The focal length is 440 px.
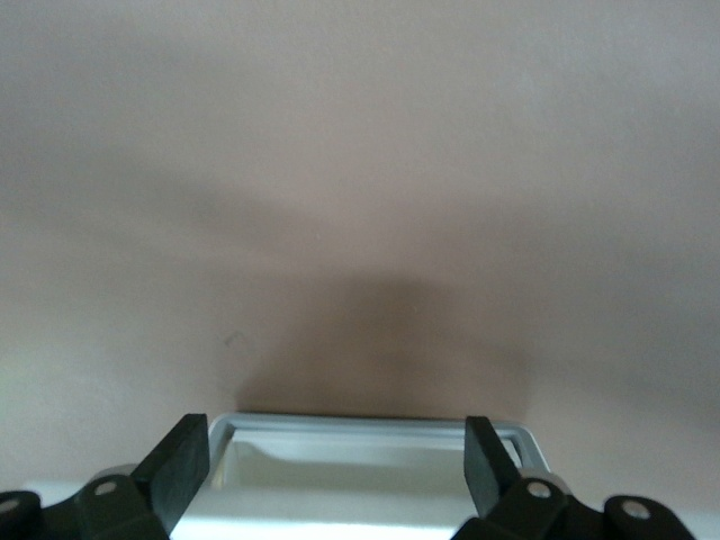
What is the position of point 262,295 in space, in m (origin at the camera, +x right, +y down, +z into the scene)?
(-0.081, 0.017, 0.351)

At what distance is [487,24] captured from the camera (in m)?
0.266

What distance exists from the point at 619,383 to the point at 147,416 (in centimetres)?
42.7

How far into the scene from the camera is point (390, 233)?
32.5 cm

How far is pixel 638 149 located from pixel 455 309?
0.170 metres

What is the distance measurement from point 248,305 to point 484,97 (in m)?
0.234

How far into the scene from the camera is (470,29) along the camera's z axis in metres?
0.268

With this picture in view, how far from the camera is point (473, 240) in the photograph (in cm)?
32.4

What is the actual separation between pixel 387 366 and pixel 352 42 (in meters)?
0.248

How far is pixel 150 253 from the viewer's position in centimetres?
34.0

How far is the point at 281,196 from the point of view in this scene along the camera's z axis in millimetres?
317

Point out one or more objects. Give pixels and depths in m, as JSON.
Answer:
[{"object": "lip", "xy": [371, 432], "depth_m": 0.384}]

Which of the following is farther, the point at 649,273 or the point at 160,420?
the point at 160,420

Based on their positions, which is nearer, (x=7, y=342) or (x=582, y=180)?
(x=582, y=180)

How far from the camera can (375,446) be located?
0.378 m

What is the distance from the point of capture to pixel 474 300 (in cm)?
34.5

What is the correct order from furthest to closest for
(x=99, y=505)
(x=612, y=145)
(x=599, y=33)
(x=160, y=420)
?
(x=160, y=420), (x=612, y=145), (x=599, y=33), (x=99, y=505)

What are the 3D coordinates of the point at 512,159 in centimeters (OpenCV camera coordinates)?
(10.2, -7.9, 29.9)
